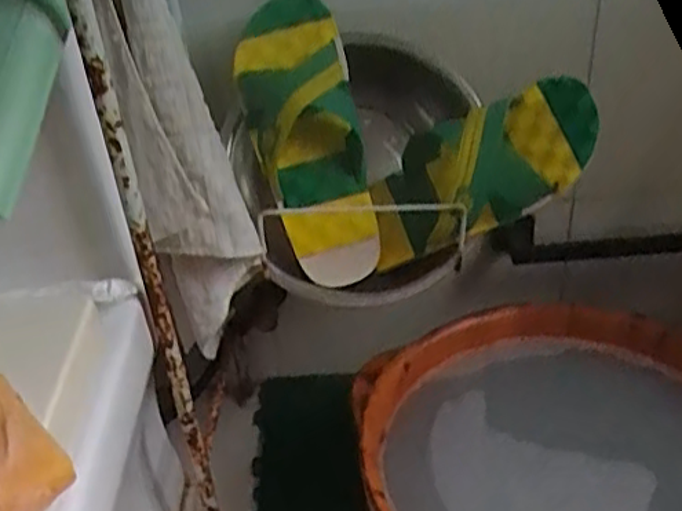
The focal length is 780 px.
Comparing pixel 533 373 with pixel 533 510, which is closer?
pixel 533 510

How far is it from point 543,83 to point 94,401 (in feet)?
1.50

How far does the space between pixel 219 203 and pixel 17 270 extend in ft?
0.63

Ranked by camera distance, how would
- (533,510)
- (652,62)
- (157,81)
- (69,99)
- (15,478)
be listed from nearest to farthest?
(15,478) → (69,99) → (157,81) → (533,510) → (652,62)

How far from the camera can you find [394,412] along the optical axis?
29.05 inches

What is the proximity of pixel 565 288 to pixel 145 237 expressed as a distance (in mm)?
498

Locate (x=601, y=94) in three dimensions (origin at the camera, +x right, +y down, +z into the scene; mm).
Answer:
(267, -165, 808)

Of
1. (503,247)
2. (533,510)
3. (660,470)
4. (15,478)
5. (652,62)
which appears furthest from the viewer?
(503,247)

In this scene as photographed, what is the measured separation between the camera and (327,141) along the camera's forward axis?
0.70 meters

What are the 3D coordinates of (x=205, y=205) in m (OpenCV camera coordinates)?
(-0.108, -0.040, 0.618)

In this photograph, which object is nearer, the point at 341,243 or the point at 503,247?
the point at 341,243

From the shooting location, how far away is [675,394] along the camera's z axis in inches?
28.64

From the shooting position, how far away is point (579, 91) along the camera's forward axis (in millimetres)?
658

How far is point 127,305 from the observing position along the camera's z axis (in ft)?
2.06

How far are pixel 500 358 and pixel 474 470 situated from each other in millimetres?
129

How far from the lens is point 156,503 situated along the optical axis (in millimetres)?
857

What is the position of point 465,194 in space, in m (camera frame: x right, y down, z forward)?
(0.106, -0.052, 0.668)

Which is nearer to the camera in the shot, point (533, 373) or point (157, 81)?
point (157, 81)

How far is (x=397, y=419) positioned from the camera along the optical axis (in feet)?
2.40

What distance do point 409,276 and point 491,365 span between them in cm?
12.7

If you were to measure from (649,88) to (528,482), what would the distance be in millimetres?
420

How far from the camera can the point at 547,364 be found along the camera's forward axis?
0.76 m

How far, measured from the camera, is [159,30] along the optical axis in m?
0.57
